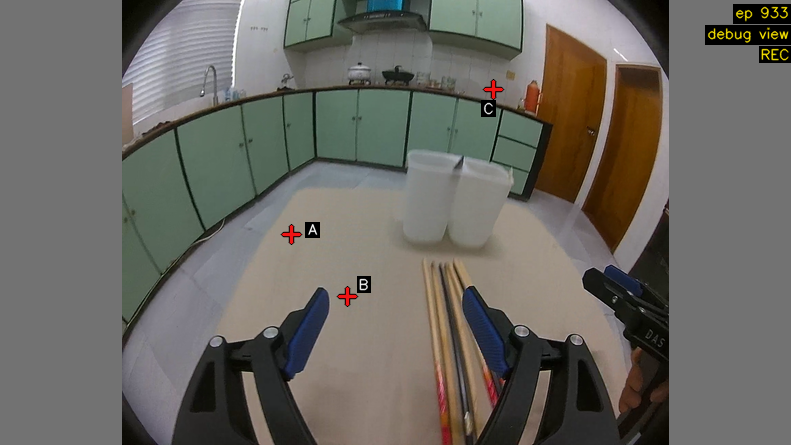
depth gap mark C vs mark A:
126.4 cm
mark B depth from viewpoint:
23.2 cm
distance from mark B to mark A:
15.3 cm
